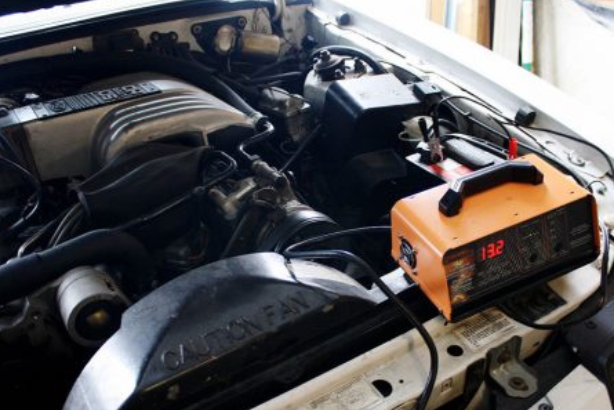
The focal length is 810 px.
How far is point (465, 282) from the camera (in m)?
1.00
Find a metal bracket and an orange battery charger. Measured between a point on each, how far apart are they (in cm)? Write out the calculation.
Metal bracket: at (511, 370), depth ≈ 106.5 cm
Orange battery charger: at (494, 235), depth ≈ 100.0 cm
Offset across the image ≈ 18.1 cm
Depth offset = 106.5 - 100.0 = 6.5 cm
Distance = √(offset across the image² + depth offset²) = √(18.1² + 6.5²) = 19.2 cm
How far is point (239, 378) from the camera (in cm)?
96.9
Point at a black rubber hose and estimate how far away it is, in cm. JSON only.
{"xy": [353, 54], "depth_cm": 160.9}
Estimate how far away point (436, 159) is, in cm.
121.9
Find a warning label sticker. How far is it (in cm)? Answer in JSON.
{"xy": [345, 403], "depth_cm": 96.0}
